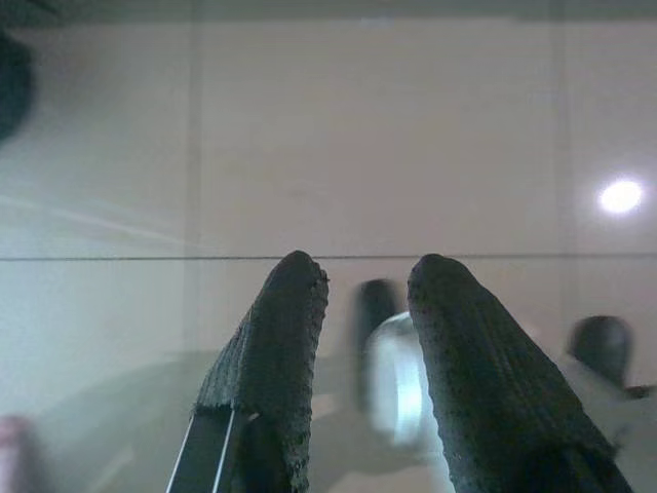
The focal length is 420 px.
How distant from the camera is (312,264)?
9.5 centimetres

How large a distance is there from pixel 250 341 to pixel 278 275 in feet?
0.075

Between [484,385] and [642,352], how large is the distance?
0.700 meters

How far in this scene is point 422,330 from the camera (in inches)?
3.39

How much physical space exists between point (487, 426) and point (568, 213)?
67.6cm

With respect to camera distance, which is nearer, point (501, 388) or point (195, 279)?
point (501, 388)

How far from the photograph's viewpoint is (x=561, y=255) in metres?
0.633

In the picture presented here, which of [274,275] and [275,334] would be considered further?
[274,275]

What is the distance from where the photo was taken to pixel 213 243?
64.1cm

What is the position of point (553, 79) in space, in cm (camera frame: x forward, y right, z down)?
(67.4, 36.3, -27.7)

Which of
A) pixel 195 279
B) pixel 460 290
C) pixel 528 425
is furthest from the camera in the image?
pixel 195 279

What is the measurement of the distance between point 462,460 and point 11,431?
80.2cm

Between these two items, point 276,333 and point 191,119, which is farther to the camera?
point 191,119

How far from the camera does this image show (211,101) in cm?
67.9

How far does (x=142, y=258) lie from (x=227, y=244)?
0.134 m

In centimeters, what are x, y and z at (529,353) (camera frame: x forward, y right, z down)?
(6.6, 3.2, 1.7)

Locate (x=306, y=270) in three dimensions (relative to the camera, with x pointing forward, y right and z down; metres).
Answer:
(0.091, -0.006, 0.005)

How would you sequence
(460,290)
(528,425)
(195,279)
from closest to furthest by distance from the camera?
1. (528,425)
2. (460,290)
3. (195,279)

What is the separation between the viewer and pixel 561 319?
0.620 metres

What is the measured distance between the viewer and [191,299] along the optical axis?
63.5 centimetres

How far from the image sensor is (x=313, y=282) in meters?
0.088

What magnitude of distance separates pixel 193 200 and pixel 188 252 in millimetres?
81

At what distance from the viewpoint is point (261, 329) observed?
71mm
